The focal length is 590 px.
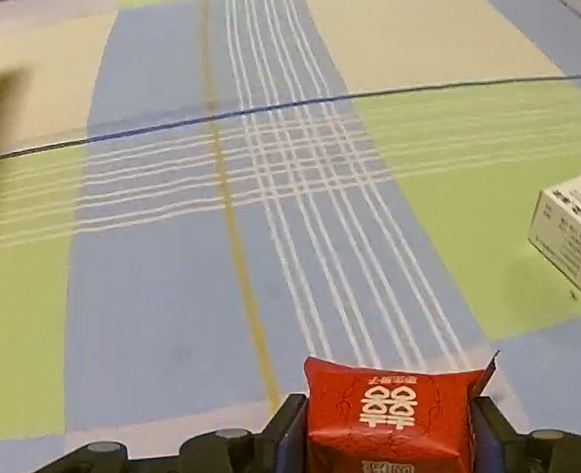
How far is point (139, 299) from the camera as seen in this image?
0.21 metres

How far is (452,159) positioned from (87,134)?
0.620ft

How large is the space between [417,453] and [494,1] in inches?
15.92

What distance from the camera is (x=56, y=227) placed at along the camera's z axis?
245 mm

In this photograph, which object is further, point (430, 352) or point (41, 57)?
point (41, 57)

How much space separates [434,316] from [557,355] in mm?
46

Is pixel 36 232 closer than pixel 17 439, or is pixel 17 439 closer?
pixel 17 439

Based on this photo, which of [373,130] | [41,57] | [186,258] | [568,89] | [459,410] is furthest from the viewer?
[41,57]

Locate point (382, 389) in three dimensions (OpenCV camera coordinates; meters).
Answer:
(0.022, 0.038, 0.142)

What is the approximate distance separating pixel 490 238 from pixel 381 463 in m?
0.13

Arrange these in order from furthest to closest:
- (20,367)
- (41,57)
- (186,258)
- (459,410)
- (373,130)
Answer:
(41,57), (373,130), (186,258), (20,367), (459,410)

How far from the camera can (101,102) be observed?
12.61 inches

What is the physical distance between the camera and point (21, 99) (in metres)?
0.33

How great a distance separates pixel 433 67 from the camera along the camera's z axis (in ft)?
1.11

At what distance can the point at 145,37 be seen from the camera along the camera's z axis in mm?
382

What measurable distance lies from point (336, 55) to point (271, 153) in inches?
4.35

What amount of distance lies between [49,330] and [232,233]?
0.08m

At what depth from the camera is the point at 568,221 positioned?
7.89 inches

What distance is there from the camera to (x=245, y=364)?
0.19 m

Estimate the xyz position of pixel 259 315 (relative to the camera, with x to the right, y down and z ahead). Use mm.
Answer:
(-11, 28, 206)

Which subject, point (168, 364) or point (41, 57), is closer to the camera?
point (168, 364)

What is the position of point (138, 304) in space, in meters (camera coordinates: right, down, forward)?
(-0.057, 0.024, 0.212)

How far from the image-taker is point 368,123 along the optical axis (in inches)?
11.61
